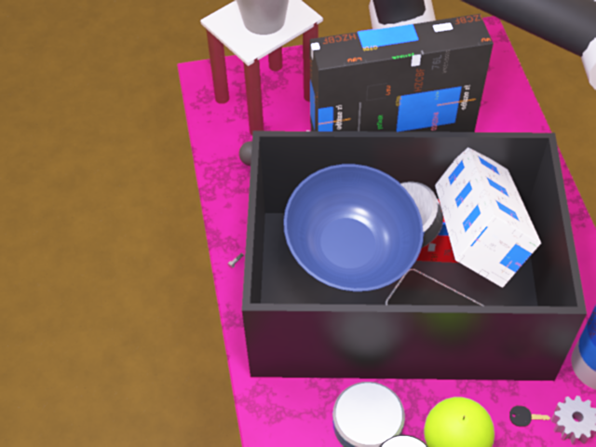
**Question:** Where along the depth axis is the spot at pixel column 465, row 329, counting from the camera?
A: 1.072 m
B: 2.138 m
C: 0.538 m
**Answer:** A

**Question:** how far away is the bowl at column 353, row 227 from the spot at pixel column 425, row 2
A: 0.369 m
B: 0.168 m
**Answer:** A

**Question:** How far is the bowl at column 353, row 227 from me, looking through this camera?
A: 0.680 m
B: 1.973 m
C: 1.158 m
D: 3.362 m
**Answer:** C

**Question:** Checking: how far is the gear at column 572, row 426 from my camera right now?
A: 2.211 m
B: 1.120 m
**Answer:** B

**Question:** Looking at this photo, what's the depth of the spot at pixel column 472, row 211?
A: 2.336 m
B: 1.087 m
**Answer:** B

**Question:** Is it the spot at pixel column 371, row 412 or the spot at pixel column 425, row 2 that's farther from the camera?
A: the spot at pixel column 425, row 2
B: the spot at pixel column 371, row 412
**Answer:** A

**Question:** Depth reading at the key at column 523, row 416?
A: 0.401 m
B: 0.678 m
C: 1.148 m
**Answer:** C

